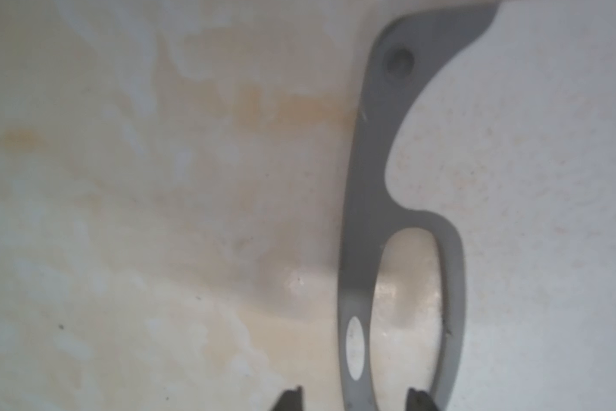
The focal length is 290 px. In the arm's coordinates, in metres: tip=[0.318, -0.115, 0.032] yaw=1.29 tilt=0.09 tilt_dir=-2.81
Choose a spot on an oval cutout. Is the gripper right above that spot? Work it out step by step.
Oval cutout: at (406, 316)
Going straight down, the gripper lands at: (343, 348)
Error right in the image ≈ 0.022 m
Error up in the image ≈ 0.015 m
Image right, in the arm's axes = (cos(yaw), sin(yaw)) = (cos(1.29), sin(1.29)) = (0.277, 0.961)
Image up, in the arm's axes = (-sin(yaw), cos(yaw)) = (-0.961, 0.277)
Move = error right × image right + error up × image up = 0.022 × (0.277, 0.961) + 0.015 × (-0.961, 0.277) = (-0.008, 0.025) m
Goal = tip + move = (0.318, -0.115) + (-0.008, 0.025) = (0.310, -0.090) m
Length of the move = √((-0.008)² + 0.025²) = 0.026 m
Lined up (within 0.02 m)? 0.026 ≥ 0.02, so no
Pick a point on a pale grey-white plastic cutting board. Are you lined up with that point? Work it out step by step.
Pale grey-white plastic cutting board: at (573, 139)
Going straight down, the gripper lands at: (343, 348)
Error right in the image ≈ 0.061 m
Error up in the image ≈ 0.073 m
Image right, in the arm's axes = (cos(yaw), sin(yaw)) = (cos(1.29), sin(1.29)) = (0.277, 0.961)
Image up, in the arm's axes = (-sin(yaw), cos(yaw)) = (-0.961, 0.277)
Move = error right × image right + error up × image up = 0.061 × (0.277, 0.961) + 0.073 × (-0.961, 0.277) = (-0.053, 0.079) m
Goal = tip + move = (0.318, -0.115) + (-0.053, 0.079) = (0.265, -0.036) m
Length of the move = √((-0.053)² + 0.079²) = 0.095 m
Lined up (within 0.02 m)? 0.095 ≥ 0.02, so no
